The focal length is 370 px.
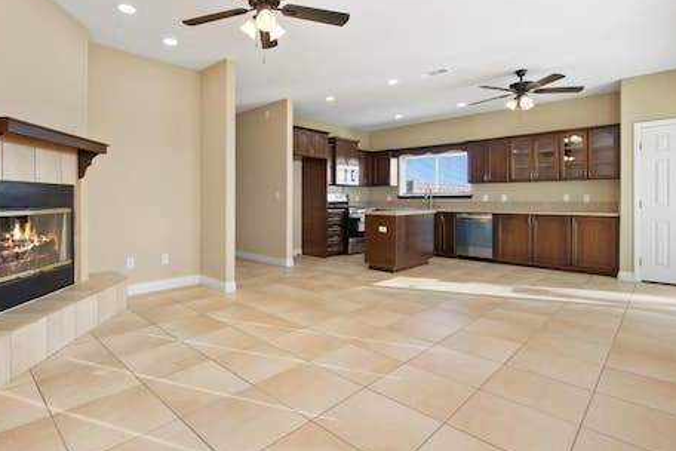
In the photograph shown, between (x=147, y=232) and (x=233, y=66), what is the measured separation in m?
2.32

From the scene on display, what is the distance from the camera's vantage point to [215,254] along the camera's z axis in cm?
457

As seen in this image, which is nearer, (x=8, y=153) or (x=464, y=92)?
(x=8, y=153)

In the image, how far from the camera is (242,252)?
7018 millimetres

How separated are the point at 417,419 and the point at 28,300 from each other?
2861 mm

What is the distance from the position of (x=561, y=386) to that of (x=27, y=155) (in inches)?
161

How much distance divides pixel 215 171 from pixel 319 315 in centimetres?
222

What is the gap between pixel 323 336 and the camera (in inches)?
124

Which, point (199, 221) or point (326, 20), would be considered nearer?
point (326, 20)

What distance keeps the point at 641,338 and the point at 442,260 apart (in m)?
3.95

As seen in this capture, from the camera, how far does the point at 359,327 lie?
3411 millimetres

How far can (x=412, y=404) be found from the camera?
2.19 meters

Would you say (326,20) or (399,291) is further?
(399,291)

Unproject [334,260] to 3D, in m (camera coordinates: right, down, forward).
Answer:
(-0.14, 0.63, 7.10)

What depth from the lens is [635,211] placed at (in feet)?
18.8

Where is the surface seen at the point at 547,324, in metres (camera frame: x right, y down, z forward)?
(1.86, 0.88, 3.73)

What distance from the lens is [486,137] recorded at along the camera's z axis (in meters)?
7.55

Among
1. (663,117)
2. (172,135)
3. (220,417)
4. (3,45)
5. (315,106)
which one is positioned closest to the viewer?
(220,417)

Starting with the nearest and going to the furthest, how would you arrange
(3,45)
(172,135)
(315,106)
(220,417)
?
(220,417) → (3,45) → (172,135) → (315,106)

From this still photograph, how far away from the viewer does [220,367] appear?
8.14 feet

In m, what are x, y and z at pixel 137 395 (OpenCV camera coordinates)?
(-1.18, 0.98, 2.07)

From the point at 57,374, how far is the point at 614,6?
209 inches

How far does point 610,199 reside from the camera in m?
6.62
